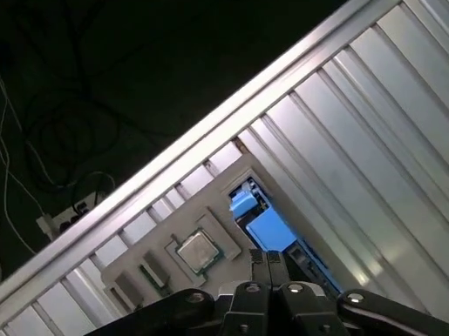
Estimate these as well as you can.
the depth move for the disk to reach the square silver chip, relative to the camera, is farther
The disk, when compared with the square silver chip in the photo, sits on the right.
